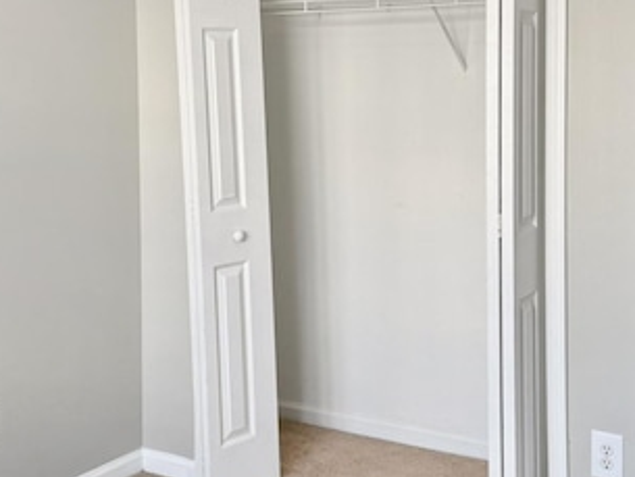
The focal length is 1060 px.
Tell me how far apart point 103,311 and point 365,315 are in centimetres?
107

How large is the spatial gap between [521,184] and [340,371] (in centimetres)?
171

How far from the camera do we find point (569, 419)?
279 centimetres

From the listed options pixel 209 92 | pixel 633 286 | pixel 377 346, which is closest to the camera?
pixel 633 286

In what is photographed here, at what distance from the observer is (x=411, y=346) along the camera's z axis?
3.98 metres

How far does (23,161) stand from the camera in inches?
125

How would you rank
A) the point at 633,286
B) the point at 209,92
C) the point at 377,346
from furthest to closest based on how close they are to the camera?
the point at 377,346
the point at 209,92
the point at 633,286

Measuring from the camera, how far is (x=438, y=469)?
3.70 m

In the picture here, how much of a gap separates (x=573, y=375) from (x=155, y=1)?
184 cm

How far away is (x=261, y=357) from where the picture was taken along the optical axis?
3.52 meters

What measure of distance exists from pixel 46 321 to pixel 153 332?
0.46 metres

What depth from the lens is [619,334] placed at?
2.68 metres

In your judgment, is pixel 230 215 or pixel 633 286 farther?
pixel 230 215

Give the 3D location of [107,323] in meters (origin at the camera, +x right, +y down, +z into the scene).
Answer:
(-0.69, 0.28, 3.52)

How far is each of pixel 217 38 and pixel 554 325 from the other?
4.54 ft

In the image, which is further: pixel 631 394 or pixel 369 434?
pixel 369 434

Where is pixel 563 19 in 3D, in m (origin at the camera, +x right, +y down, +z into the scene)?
(0.62, -0.55, 2.68)

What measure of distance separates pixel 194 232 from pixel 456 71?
44.4 inches

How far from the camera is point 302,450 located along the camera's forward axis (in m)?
3.92

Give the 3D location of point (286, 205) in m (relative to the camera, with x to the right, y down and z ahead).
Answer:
(-0.12, -0.13, 4.22)

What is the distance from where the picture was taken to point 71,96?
11.0 ft

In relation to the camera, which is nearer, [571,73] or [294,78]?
[571,73]

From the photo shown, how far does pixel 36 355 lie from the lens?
3.25 meters
